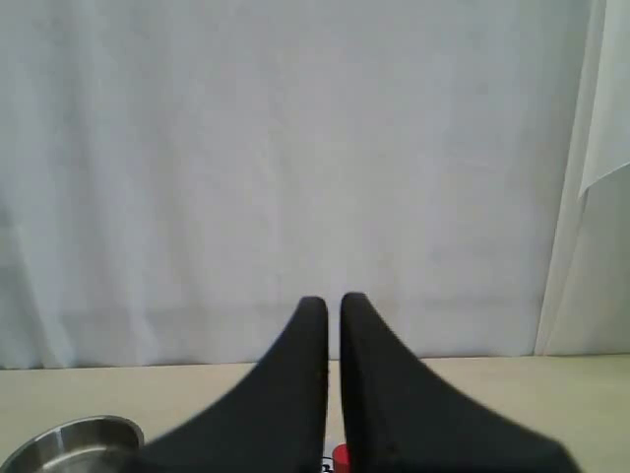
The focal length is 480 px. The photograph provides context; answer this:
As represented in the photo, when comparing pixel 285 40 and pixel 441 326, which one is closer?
pixel 285 40

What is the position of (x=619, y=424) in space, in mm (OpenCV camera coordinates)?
(440, 298, 702)

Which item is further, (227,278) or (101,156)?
(227,278)

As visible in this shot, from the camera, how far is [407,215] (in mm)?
811

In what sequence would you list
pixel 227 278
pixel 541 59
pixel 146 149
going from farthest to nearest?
1. pixel 227 278
2. pixel 146 149
3. pixel 541 59

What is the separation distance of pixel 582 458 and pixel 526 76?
53.7cm

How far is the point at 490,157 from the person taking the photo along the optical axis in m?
0.774

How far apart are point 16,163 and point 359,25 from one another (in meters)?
0.594

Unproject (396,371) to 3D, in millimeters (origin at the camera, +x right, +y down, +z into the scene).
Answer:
(13, 25, 79)

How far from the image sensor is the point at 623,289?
32.79 inches

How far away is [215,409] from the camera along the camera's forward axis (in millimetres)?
69

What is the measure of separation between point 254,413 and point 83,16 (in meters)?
0.805

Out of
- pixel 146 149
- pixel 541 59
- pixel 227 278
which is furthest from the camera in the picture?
pixel 227 278

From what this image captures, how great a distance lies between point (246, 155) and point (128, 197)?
216mm

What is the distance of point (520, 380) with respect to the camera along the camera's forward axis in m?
0.812

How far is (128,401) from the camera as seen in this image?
81.6 centimetres

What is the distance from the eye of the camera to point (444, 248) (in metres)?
0.829

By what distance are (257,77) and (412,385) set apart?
71.8 cm

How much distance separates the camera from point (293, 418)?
0.065 m

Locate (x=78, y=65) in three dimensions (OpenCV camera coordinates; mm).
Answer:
(-360, -232, 749)

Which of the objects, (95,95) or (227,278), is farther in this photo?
(227,278)

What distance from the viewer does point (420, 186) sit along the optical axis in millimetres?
793

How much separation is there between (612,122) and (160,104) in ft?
2.246
